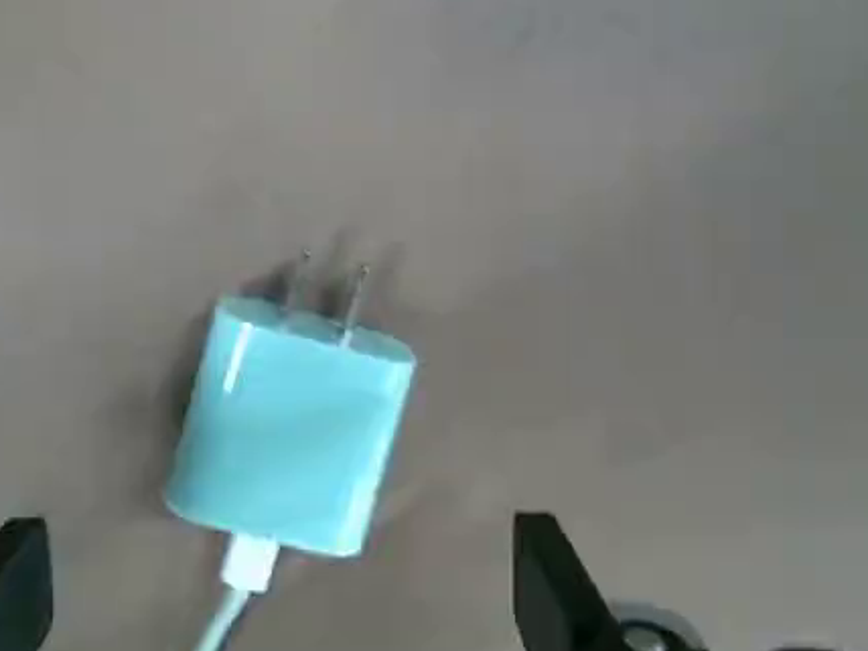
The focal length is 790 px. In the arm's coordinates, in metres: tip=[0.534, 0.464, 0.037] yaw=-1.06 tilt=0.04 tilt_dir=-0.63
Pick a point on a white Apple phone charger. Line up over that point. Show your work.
White Apple phone charger: pixel (288, 420)
Where the gripper would land: (288, 513)
Error right in the picture ≈ 0.000 m
Error up in the picture ≈ 0.019 m
Picture right, in the arm's axes = (cos(yaw), sin(yaw)) = (cos(-1.06), sin(-1.06)) = (0.489, -0.872)
Picture up, in the arm's axes = (-sin(yaw), cos(yaw)) = (0.872, 0.489)
Move = error right × picture right + error up × picture up = 0.000 × (0.489, -0.872) + 0.019 × (0.872, 0.489) = (0.017, 0.009) m
Target = tip + move = (0.534, 0.464) + (0.017, 0.009) = (0.551, 0.473) m
Distance to move = √(0.017² + 0.009²) = 0.019 m
Lined up before moving (within 0.02 m)? 0.019 < 0.02, so yes
